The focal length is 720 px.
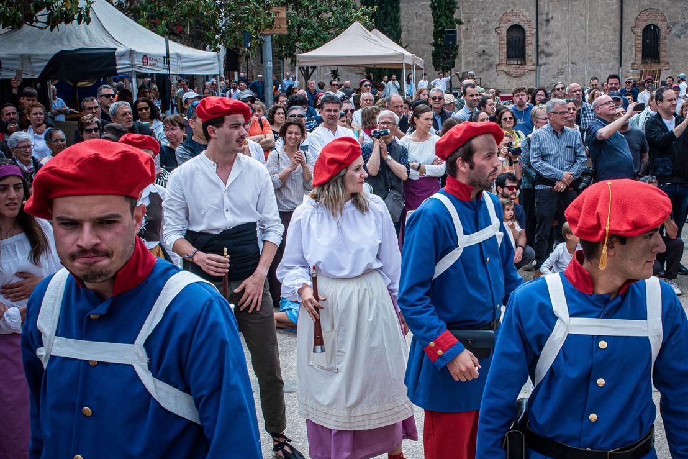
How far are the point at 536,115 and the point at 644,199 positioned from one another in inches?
327

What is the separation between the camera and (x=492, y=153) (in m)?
3.41

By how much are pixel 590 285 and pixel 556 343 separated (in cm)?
22

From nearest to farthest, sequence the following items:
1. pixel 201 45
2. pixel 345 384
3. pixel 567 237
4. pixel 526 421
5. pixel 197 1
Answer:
1. pixel 526 421
2. pixel 345 384
3. pixel 567 237
4. pixel 197 1
5. pixel 201 45

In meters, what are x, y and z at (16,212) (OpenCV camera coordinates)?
(-1.53, -0.08, 3.61)

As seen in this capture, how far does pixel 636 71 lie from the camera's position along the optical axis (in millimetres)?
37380

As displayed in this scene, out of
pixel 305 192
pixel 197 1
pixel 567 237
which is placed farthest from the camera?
pixel 197 1

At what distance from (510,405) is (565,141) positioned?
266 inches

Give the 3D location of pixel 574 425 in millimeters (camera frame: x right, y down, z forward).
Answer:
(738, 630, 2232)

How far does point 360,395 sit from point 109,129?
18.8 ft

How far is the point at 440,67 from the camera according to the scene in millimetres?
36373

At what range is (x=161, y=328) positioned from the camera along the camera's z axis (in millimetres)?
1949

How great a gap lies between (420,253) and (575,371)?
1237 mm

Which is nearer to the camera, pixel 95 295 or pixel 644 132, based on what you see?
pixel 95 295

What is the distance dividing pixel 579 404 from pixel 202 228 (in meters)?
3.05

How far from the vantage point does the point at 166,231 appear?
472cm

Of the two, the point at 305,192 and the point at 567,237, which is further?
the point at 305,192

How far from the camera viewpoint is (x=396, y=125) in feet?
28.4

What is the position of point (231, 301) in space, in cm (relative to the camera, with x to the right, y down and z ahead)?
(-81, 53, 545)

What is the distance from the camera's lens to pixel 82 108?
12117mm

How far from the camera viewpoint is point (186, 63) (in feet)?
50.2

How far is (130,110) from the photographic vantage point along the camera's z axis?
10.1m

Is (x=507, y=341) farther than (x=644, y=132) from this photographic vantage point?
No
